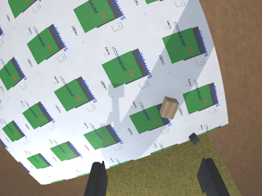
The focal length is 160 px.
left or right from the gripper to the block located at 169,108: Right
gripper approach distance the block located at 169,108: 28cm
